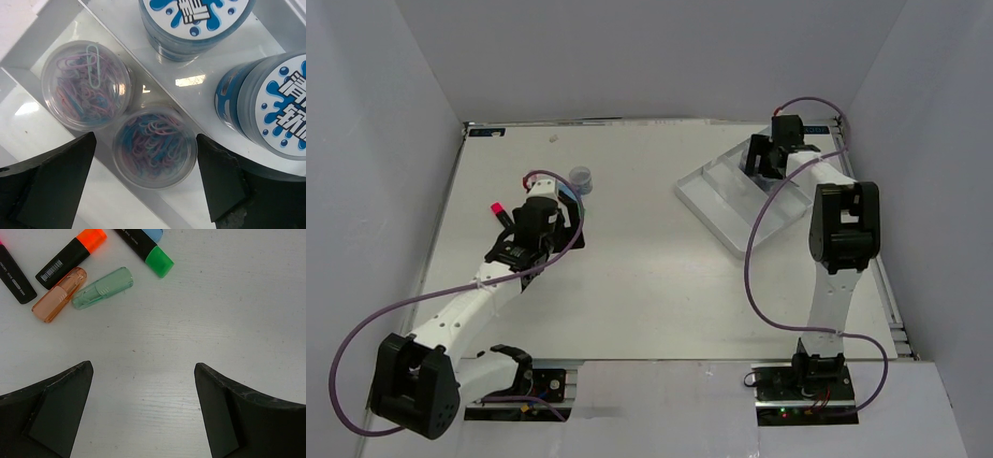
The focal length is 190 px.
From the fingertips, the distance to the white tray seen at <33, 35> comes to 120 mm.
